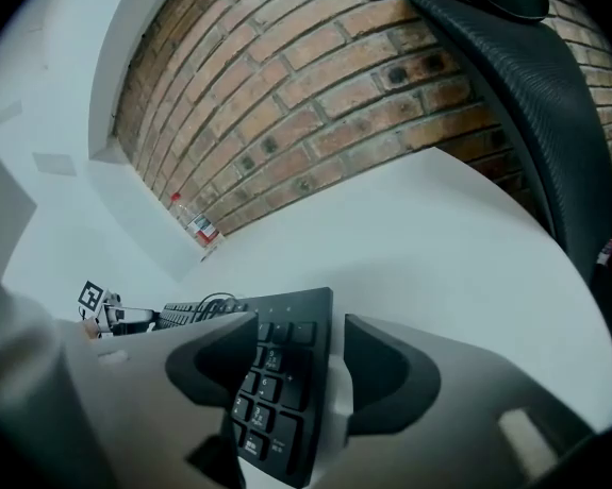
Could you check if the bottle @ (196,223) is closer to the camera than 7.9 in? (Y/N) N
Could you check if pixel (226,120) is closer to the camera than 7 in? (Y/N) N
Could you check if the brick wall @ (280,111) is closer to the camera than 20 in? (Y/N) Y
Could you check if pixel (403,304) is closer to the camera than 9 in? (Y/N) Y
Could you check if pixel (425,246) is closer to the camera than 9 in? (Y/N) Y
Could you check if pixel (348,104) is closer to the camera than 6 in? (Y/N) N
